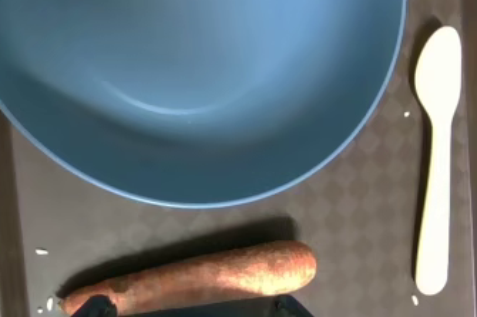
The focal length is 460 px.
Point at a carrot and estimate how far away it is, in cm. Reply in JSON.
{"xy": [266, 269], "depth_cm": 22.8}
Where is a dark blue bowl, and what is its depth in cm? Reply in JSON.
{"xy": [178, 24], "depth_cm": 23.9}
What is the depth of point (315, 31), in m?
0.249
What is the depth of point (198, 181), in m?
0.210
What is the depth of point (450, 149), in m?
0.286
